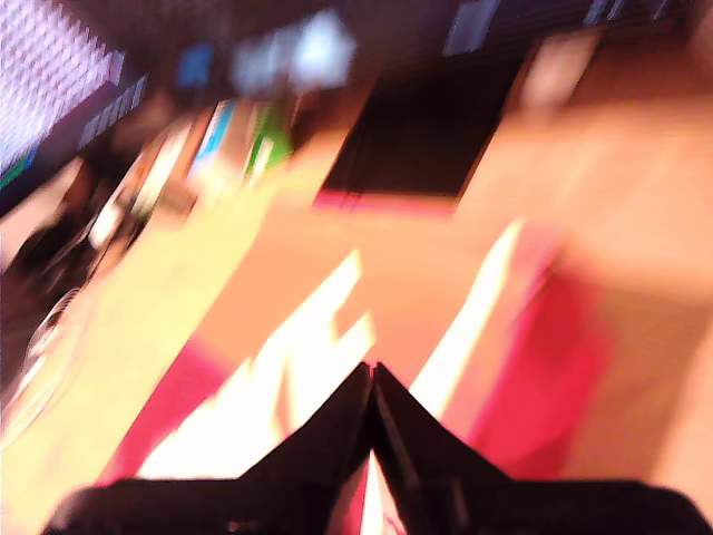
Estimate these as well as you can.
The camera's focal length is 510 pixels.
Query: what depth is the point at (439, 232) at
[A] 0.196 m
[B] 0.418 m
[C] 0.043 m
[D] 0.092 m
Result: [B] 0.418 m
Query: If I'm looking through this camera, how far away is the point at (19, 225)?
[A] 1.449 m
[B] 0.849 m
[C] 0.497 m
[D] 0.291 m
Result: [B] 0.849 m
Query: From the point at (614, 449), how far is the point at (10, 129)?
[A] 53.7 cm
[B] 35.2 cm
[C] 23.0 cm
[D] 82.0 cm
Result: [D] 82.0 cm
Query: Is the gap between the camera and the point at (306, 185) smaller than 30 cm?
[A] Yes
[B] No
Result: [B] No
